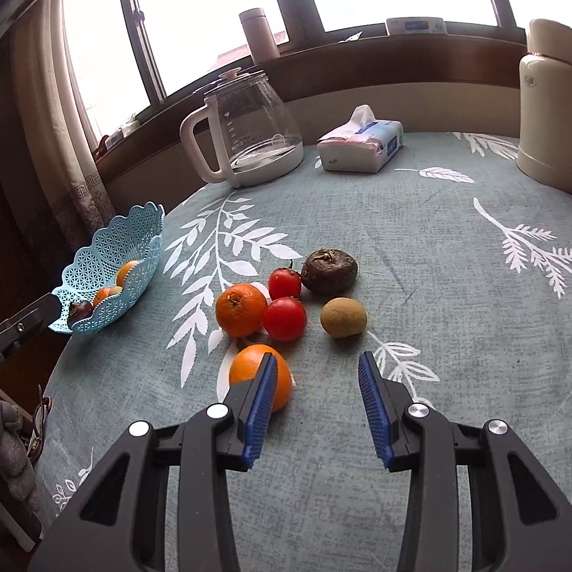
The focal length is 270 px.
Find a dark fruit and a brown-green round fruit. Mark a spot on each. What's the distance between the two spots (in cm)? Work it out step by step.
Dark fruit: at (328, 271), depth ≈ 19.7 cm
Brown-green round fruit: at (343, 316), depth ≈ 16.4 cm
Difference across the image ≈ 3.1 cm
Depth difference = 19.7 − 16.4 = 3.3 cm
Straight-line distance = √(difference across the image² + depth difference²) = √(3.1² + 3.3²) = 4.5 cm
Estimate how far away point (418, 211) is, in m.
0.25
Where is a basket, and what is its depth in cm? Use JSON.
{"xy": [130, 237], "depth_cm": 33.4}
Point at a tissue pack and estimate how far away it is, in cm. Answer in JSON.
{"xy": [360, 145], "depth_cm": 32.5}
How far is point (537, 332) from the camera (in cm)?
13.4
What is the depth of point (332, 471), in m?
0.12
